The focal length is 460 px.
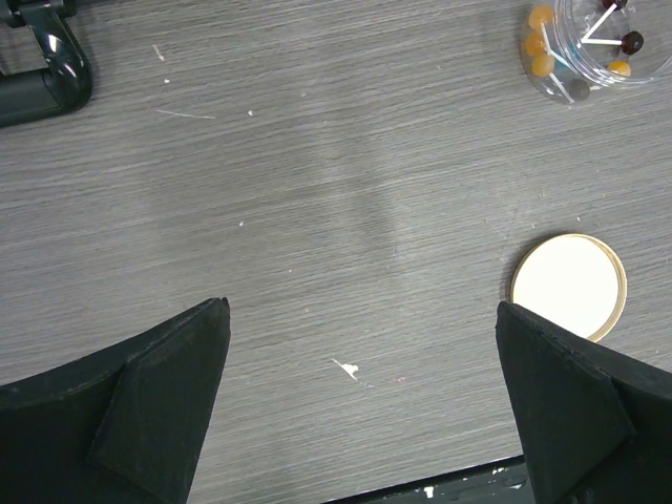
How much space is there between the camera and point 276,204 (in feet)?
1.020

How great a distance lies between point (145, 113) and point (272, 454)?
9.91 inches

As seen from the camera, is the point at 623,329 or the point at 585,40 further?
the point at 623,329

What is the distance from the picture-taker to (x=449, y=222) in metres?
0.314

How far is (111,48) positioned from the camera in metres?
0.296

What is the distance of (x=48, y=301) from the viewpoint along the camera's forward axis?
0.317m

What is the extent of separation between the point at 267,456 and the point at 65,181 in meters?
0.234

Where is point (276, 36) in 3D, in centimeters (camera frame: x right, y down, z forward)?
(-3.8, -14.0, 29.7)

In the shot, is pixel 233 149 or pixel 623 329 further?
pixel 623 329

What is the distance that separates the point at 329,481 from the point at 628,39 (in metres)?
0.377

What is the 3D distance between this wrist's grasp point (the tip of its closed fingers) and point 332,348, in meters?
0.183

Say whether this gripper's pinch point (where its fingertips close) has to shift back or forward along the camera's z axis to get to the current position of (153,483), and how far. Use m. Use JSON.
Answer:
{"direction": "back", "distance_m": 0.049}

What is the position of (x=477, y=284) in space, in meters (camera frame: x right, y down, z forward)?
(0.102, 0.023, 0.320)

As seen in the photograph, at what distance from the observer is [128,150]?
305 mm

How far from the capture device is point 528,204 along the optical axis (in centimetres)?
31.3

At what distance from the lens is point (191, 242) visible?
0.313 metres

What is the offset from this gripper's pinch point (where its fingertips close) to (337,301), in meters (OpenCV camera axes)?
(-0.007, 0.016, 0.171)

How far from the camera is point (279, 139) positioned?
305mm

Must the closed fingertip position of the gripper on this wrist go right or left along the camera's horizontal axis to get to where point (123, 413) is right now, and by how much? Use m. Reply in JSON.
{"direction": "left", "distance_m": 0.049}

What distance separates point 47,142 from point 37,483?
294 millimetres

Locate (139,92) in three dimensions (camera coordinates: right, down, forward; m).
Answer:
(-0.126, -0.102, 0.300)

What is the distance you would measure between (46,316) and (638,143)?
430 millimetres

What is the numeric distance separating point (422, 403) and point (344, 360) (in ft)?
0.221

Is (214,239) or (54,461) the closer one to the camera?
(54,461)

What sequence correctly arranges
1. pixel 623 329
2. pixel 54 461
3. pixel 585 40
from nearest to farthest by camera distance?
pixel 54 461 → pixel 585 40 → pixel 623 329

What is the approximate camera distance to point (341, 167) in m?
0.308

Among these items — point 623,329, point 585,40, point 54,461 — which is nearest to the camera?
point 54,461
